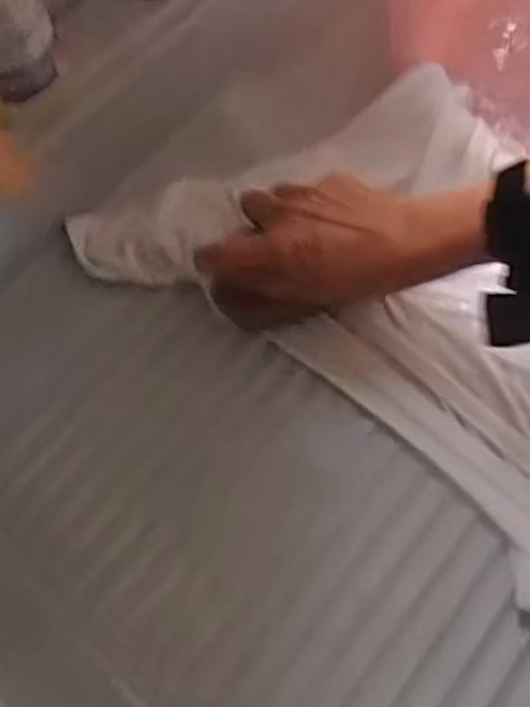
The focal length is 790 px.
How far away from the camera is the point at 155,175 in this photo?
595 millimetres

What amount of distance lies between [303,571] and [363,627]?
43 mm

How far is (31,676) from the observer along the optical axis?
0.445m

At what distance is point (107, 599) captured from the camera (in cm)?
48.3

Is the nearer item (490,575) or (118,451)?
(490,575)

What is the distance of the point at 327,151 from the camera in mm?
609

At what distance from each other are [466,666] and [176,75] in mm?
418

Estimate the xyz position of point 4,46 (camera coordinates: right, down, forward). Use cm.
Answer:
(-14.3, -17.1, 43.3)

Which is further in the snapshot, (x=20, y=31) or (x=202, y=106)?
(x=202, y=106)

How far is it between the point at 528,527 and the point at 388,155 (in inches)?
11.39

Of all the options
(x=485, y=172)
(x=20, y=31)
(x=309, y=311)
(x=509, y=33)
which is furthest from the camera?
(x=509, y=33)

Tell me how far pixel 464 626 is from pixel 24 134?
1.280 feet

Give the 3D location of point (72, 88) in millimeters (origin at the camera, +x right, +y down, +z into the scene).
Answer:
(-128, -178, 522)

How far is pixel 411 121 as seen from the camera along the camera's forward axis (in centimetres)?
58.9

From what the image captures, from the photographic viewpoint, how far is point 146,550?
0.491 metres

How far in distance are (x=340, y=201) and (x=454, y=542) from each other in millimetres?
204

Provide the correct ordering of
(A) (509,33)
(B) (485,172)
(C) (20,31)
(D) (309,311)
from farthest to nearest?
1. (A) (509,33)
2. (B) (485,172)
3. (D) (309,311)
4. (C) (20,31)

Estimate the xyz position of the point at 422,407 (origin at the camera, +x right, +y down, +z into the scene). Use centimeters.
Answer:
(9.6, 3.0, 48.5)

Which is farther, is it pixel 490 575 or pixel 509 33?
pixel 509 33

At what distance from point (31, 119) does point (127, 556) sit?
0.897ft

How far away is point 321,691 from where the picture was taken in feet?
1.486

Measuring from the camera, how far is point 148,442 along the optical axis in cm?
51.6

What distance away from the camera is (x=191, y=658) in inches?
18.19
